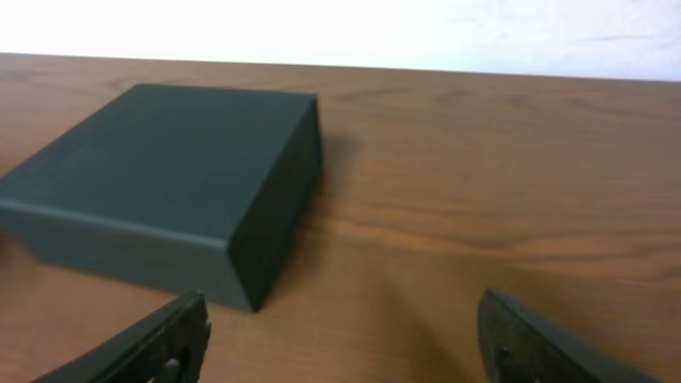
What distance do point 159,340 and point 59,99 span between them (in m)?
0.627

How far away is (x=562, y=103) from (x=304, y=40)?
0.389 metres

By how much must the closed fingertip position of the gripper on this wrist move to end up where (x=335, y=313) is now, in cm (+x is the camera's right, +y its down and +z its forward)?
(-0.1, 5.5, 15.6)

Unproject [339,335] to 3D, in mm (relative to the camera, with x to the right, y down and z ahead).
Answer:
(2, 101, 238)

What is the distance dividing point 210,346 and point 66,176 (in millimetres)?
163

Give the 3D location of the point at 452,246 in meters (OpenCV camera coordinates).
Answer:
(0.096, 0.047, 0.289)

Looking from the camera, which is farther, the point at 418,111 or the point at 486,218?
the point at 418,111

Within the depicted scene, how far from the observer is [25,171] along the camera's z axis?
0.257 metres

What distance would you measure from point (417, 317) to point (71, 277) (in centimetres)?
28.2

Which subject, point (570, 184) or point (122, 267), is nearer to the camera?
point (122, 267)

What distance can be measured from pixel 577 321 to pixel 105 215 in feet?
1.062

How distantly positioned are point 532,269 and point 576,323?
4.6 cm

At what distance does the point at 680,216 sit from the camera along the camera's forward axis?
0.976 ft

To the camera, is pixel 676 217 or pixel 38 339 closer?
pixel 38 339

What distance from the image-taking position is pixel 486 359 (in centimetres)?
9.0

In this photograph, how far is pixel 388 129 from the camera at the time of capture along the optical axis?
1.382 feet

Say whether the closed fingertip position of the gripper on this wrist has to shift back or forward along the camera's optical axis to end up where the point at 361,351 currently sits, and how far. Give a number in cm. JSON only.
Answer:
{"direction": "forward", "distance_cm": 13.5}

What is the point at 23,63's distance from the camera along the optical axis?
651 millimetres

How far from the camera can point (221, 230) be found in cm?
20.5

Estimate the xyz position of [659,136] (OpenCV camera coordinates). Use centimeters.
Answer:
(35.7, -5.9, 38.0)

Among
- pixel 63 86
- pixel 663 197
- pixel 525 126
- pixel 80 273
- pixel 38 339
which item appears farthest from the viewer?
pixel 63 86

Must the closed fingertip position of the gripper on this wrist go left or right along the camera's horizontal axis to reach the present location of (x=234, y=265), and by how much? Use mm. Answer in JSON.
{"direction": "left", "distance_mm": 63}

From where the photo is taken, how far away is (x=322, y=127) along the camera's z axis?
0.431m

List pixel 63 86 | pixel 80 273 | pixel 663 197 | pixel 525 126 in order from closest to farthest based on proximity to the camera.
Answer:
1. pixel 80 273
2. pixel 663 197
3. pixel 525 126
4. pixel 63 86

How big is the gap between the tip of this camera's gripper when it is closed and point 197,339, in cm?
3.7

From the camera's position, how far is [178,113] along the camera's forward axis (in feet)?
1.011

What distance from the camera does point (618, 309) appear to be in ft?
0.790
